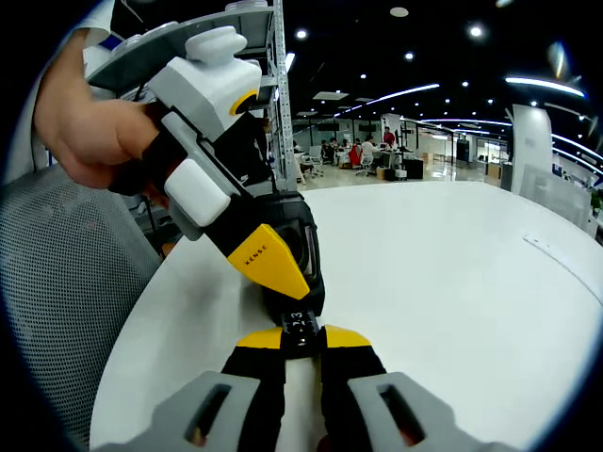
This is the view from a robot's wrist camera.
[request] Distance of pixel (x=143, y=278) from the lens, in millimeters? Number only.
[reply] 193
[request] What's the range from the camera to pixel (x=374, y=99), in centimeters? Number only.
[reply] 465.6
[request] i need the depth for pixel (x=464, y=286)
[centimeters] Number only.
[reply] 14.3
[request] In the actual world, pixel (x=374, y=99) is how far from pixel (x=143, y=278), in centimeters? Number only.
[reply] 639.7
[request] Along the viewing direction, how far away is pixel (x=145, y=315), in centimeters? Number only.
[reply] 13.8
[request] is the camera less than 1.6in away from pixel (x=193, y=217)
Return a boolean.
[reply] False
